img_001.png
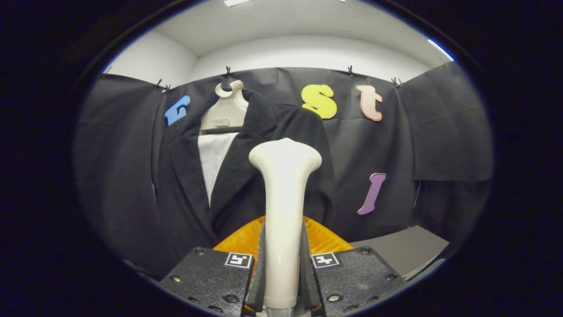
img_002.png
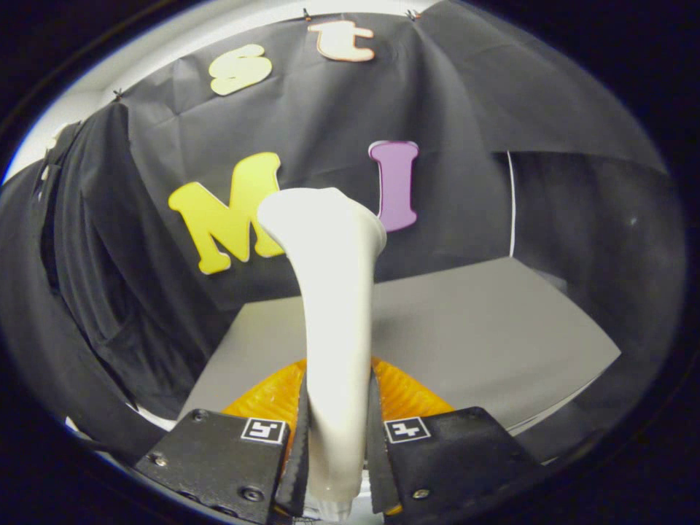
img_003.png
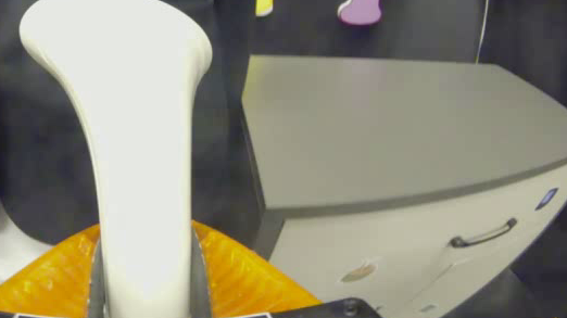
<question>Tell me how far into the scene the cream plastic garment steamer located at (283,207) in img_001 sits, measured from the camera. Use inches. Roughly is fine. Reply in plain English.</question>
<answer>It's about 4 inches away.</answer>
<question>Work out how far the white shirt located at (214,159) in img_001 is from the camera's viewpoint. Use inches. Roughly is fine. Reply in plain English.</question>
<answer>Roughly 9 inches.</answer>
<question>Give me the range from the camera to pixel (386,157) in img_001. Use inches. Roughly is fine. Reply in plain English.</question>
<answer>Somewhere near 26 inches.</answer>
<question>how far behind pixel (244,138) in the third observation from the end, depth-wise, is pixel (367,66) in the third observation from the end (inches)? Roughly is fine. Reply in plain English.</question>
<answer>Just about 17 inches.</answer>
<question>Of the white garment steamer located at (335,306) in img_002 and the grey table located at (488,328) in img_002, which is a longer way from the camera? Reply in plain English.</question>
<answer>My answer is the grey table.</answer>
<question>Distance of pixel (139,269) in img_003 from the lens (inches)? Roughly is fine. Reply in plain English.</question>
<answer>It's about 4 inches away.</answer>
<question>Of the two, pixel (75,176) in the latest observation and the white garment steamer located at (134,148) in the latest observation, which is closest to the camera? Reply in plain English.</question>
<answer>It's the white garment steamer located at (134,148) in the latest observation.</answer>
